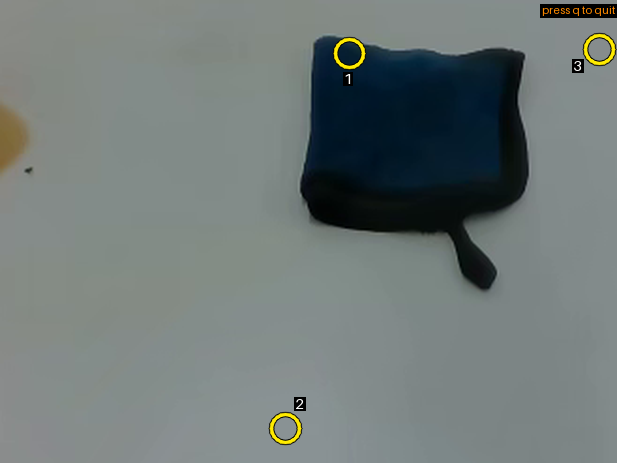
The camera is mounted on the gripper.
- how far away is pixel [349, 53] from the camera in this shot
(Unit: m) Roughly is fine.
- 0.62 m
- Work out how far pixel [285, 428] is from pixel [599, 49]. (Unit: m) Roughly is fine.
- 0.28 m
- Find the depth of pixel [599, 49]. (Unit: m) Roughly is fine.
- 0.63 m
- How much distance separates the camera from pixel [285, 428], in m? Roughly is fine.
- 0.50 m
